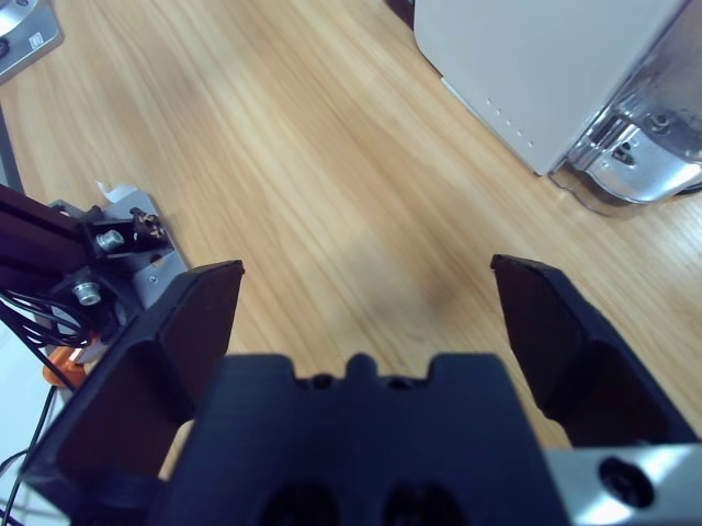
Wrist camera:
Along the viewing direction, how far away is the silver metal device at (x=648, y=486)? Roughly 4.4 cm.
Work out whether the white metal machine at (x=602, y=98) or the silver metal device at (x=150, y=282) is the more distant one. The silver metal device.
